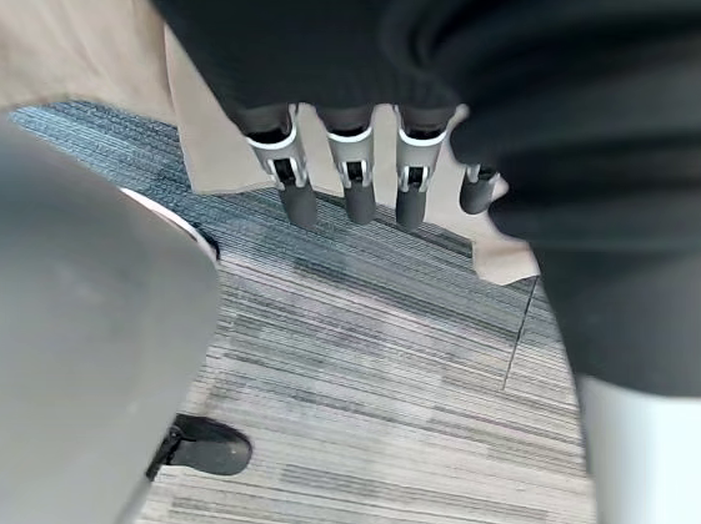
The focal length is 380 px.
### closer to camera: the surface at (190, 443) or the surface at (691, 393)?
The surface at (691, 393)

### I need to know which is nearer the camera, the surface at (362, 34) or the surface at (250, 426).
The surface at (362, 34)

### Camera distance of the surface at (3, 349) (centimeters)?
10.8 centimeters

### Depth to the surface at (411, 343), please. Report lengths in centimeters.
62.5 centimeters

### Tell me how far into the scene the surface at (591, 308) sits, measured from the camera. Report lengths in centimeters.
5.8 centimeters

